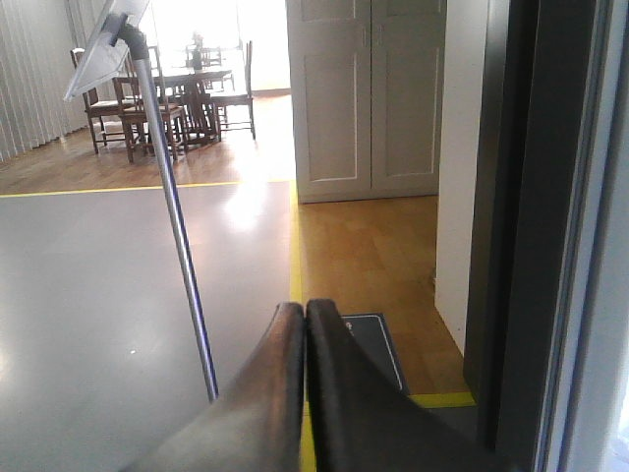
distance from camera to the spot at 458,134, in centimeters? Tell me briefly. Approximately 150 centimetres.
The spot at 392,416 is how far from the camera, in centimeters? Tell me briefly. Approximately 7 centimetres.
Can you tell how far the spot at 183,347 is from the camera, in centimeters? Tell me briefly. 174 centimetres.
